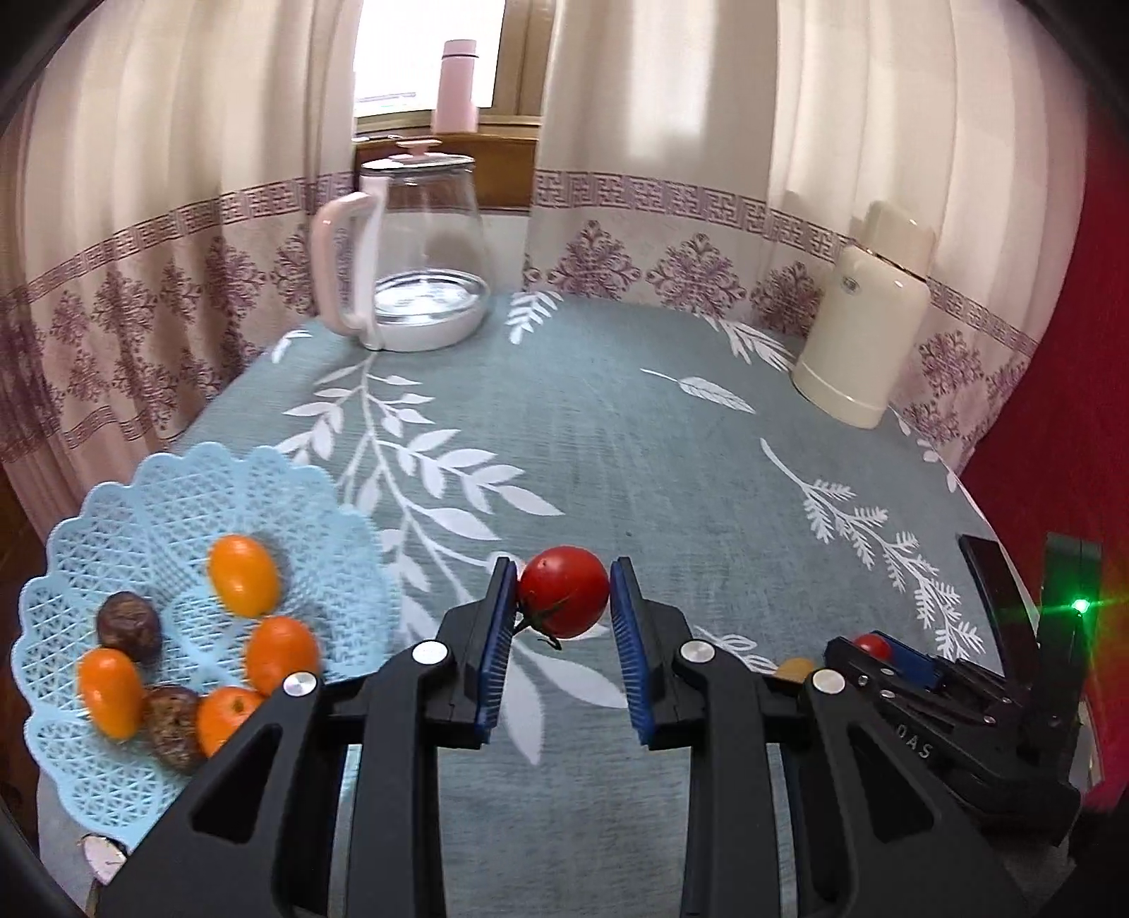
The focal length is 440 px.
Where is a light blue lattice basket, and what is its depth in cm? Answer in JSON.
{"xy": [212, 481], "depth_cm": 18.7}
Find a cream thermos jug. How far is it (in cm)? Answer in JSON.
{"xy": [861, 332], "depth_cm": 35.3}
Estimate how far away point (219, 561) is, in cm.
15.6
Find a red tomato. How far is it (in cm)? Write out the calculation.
Location: (565, 601)
Edge pixels: (541, 634), (584, 549)
Size in pixels = √((584 − 541)² + (634 − 549)²) = 95 px
Actual size ≈ 2.6 cm
Depth = focal length × actual size ÷ size in pixels = 440 × 2.6 ÷ 95 = 12.0 cm
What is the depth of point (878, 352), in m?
0.352
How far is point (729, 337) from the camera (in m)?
0.504
